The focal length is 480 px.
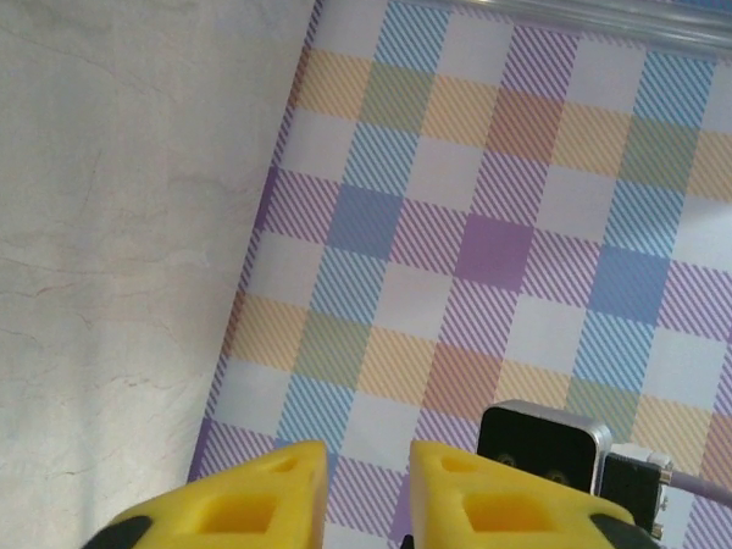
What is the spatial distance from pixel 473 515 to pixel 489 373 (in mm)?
573

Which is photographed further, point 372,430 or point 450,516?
point 372,430

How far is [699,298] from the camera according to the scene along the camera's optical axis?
0.605 m

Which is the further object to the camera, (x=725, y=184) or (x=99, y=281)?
(x=725, y=184)

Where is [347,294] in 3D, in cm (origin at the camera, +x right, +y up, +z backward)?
(-2.5, -2.7, -63.9)

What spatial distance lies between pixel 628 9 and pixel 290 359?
62.8 cm

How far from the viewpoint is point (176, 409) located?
476mm

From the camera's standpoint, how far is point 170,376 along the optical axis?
0.446 m

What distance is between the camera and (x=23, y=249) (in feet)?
0.793

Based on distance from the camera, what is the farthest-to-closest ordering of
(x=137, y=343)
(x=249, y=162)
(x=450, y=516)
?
(x=249, y=162) → (x=137, y=343) → (x=450, y=516)

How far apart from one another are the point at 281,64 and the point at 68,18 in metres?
0.319

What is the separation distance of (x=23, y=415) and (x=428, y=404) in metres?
0.457

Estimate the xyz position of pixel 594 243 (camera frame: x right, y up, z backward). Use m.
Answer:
(0.297, 0.040, -0.621)

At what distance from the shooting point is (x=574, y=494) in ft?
0.223

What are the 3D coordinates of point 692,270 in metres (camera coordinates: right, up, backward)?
(0.417, 0.005, -0.609)

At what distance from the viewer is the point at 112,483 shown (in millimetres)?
387

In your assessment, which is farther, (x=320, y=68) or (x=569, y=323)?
(x=320, y=68)

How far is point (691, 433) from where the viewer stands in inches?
23.32

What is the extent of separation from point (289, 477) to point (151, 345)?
365 millimetres

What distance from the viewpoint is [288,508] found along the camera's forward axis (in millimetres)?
65

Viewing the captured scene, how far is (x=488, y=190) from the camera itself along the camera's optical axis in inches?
25.08

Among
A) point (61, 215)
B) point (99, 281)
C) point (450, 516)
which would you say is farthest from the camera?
point (99, 281)

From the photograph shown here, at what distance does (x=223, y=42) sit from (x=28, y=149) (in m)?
0.213
